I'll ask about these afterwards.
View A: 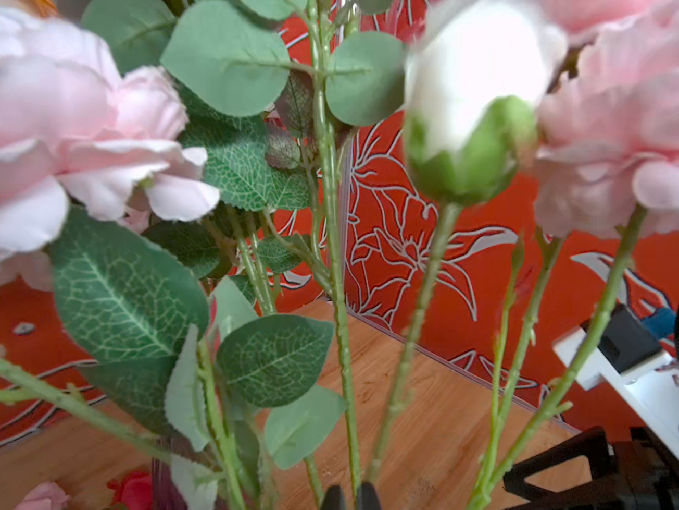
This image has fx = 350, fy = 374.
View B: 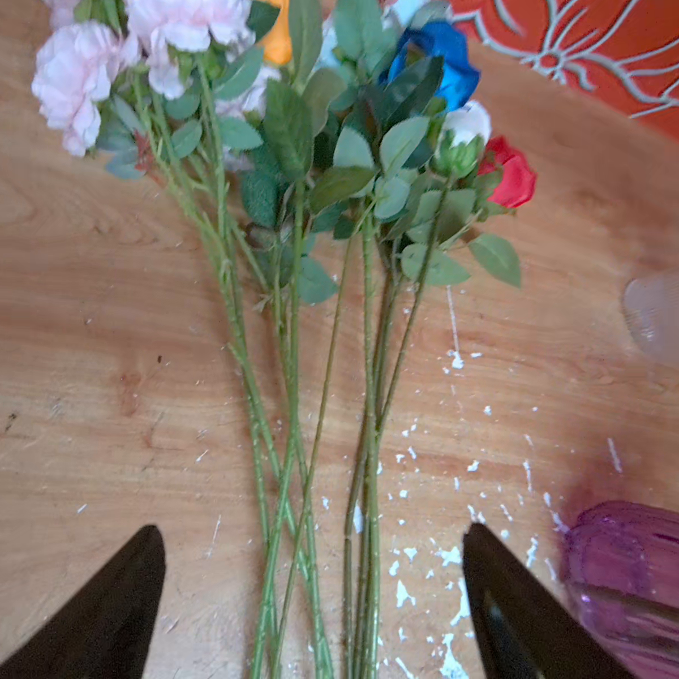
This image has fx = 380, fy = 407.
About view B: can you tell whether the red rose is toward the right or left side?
right
